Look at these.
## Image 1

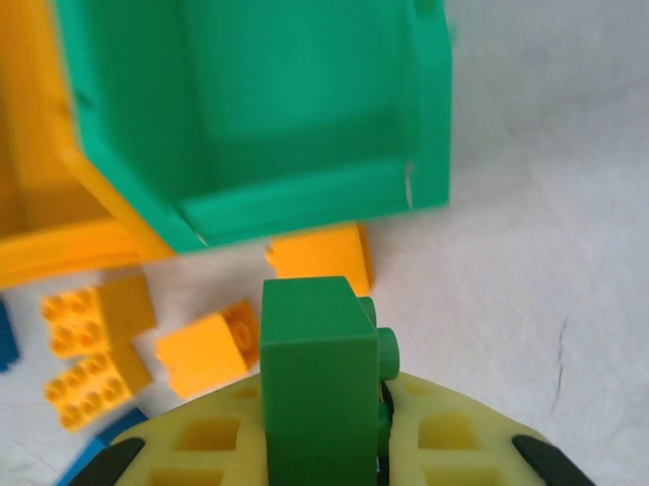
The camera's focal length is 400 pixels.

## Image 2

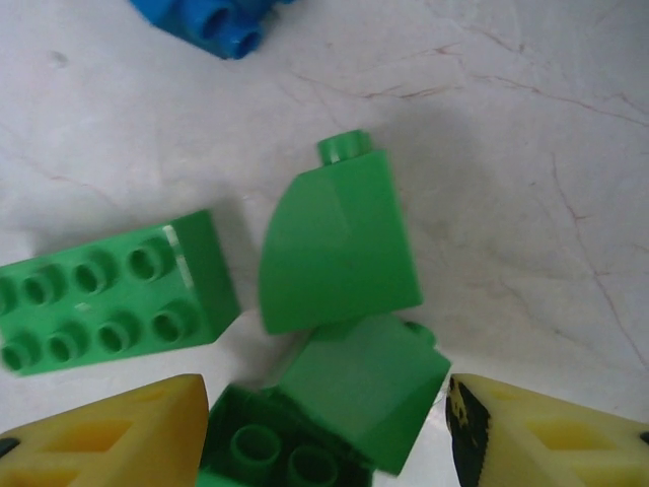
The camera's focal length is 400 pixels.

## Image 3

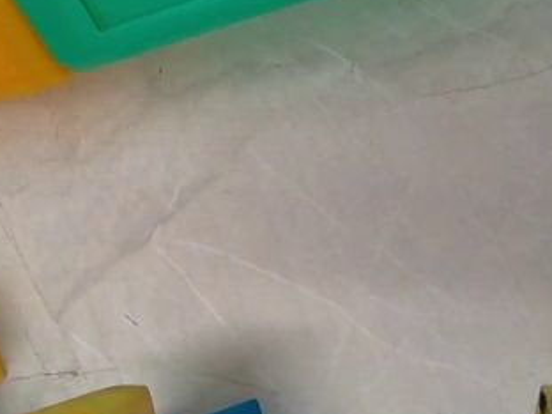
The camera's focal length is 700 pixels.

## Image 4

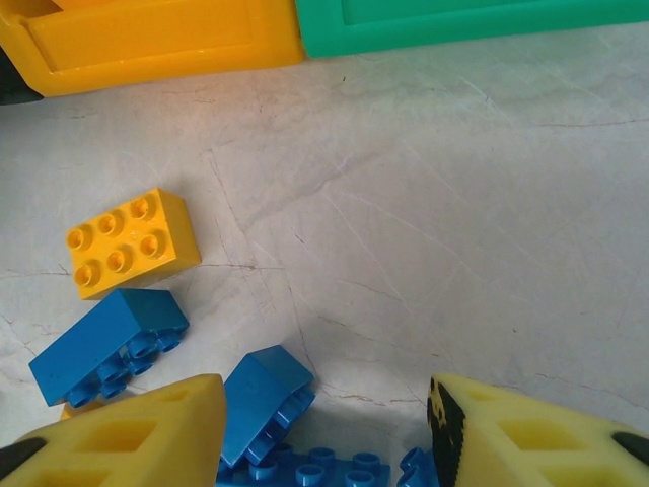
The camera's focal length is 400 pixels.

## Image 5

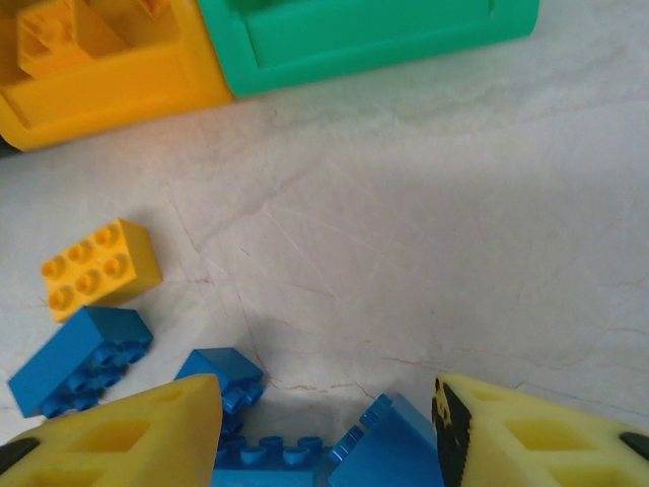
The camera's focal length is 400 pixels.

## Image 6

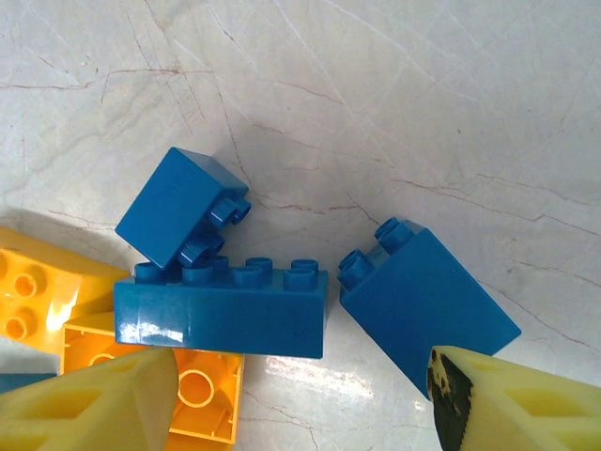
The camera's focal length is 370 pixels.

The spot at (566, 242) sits 12.3 centimeters from the camera.
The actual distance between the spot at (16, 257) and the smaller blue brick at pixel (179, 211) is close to 7.1 centimeters.
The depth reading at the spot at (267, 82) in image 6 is 13.1 centimeters.
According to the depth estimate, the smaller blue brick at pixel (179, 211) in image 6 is 10.7 centimeters from the camera.
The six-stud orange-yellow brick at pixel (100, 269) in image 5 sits 18.2 centimeters from the camera.
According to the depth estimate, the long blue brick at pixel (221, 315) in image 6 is 10.8 centimeters from the camera.
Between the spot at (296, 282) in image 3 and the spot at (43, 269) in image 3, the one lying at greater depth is the spot at (43, 269) in image 3.
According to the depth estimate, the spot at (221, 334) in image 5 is 18.0 centimeters from the camera.
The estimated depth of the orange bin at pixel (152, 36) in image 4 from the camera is 14.7 centimeters.
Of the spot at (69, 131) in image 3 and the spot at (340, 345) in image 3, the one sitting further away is the spot at (69, 131) in image 3.
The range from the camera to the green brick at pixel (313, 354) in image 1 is 5.7 centimeters.
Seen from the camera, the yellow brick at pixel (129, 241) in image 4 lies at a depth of 16.2 centimeters.
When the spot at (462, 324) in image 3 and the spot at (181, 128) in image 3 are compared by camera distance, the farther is the spot at (181, 128) in image 3.
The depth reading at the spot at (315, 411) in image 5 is 16.2 centimeters.
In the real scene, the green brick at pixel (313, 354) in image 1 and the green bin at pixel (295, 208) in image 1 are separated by 11.1 centimeters, point to point.
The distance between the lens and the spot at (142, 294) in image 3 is 19.7 centimeters.
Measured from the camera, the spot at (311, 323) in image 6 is 10.4 centimeters away.
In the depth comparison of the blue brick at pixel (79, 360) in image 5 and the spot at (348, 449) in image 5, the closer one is the spot at (348, 449) in image 5.
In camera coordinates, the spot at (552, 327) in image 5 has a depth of 14.6 centimeters.
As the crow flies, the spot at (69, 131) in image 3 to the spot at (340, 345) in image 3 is 10.5 centimeters.
